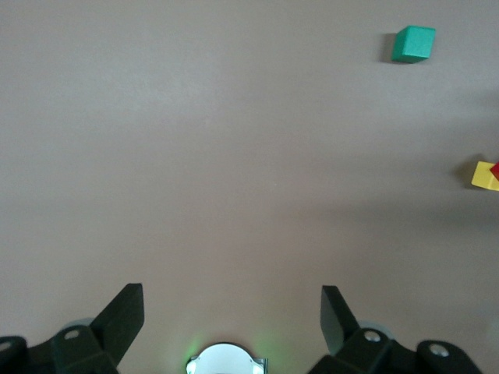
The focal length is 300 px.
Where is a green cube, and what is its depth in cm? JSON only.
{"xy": [414, 44], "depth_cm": 53.6}
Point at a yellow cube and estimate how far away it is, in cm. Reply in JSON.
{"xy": [485, 176], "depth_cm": 59.9}
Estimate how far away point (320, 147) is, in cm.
62.0
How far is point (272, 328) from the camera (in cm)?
71.5
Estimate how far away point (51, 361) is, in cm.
9.9
